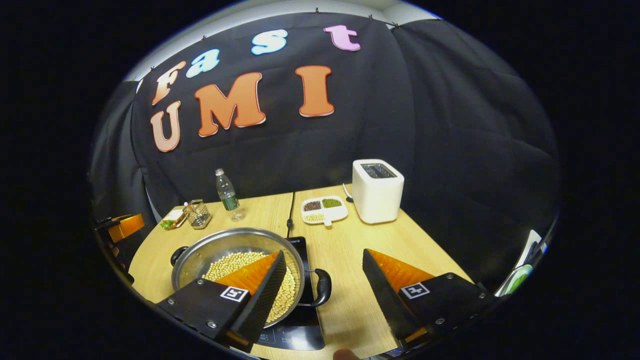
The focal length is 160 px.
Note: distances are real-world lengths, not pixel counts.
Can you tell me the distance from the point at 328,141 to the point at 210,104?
2.151 ft

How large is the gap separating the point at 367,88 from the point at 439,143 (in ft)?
1.605

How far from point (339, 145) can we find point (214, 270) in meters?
0.758

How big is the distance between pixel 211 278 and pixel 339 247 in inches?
13.05

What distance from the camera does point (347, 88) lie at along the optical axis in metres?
0.657

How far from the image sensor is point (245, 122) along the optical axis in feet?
2.116

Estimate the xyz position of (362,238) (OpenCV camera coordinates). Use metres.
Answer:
(0.114, 0.176, 0.417)

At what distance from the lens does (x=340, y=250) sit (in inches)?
15.28

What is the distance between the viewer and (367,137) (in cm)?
77.6

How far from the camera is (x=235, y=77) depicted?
53.1 centimetres

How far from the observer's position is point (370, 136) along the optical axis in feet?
2.541

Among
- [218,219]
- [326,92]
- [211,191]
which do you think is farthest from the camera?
[211,191]

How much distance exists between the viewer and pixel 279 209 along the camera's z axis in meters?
0.629

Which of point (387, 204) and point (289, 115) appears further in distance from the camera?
point (289, 115)

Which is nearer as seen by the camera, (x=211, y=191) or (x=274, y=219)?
(x=274, y=219)

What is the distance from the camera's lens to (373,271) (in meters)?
0.103

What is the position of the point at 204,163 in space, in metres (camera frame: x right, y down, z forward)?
(-0.626, -0.120, 0.682)

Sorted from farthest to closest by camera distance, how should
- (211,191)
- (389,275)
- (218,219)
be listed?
(211,191) > (218,219) > (389,275)

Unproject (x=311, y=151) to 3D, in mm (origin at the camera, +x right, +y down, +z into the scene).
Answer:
(-50, -178, 764)

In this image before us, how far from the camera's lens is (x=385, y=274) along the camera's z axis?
88 millimetres

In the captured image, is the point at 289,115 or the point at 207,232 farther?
the point at 289,115

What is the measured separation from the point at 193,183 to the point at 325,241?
82.3 centimetres

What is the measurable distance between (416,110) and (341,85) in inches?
17.92
